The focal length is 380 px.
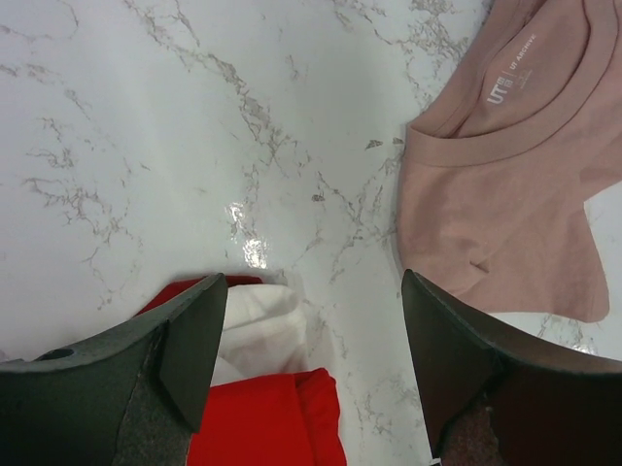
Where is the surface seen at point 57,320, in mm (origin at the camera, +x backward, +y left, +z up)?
(-309, 212, -71)

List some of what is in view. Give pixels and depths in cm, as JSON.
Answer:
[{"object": "red tee", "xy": [262, 427], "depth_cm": 24.1}]

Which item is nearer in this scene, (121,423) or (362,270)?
(121,423)

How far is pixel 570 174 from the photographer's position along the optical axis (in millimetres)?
297

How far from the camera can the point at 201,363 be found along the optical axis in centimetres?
11.8

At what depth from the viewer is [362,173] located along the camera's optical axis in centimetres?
31.1

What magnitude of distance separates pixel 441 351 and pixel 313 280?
0.224m

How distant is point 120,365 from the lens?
0.229 ft

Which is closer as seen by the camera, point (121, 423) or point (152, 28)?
point (121, 423)

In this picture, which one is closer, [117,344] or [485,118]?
[117,344]

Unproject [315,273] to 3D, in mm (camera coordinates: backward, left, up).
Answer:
(-322, 1, -33)

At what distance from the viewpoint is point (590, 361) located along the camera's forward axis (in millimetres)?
67

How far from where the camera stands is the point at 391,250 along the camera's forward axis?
325 mm

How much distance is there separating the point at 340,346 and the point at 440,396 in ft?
0.781

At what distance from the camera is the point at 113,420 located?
0.067 m

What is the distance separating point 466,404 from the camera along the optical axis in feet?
0.282

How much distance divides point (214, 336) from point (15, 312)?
0.272 metres

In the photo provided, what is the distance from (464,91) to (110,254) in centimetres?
31.2
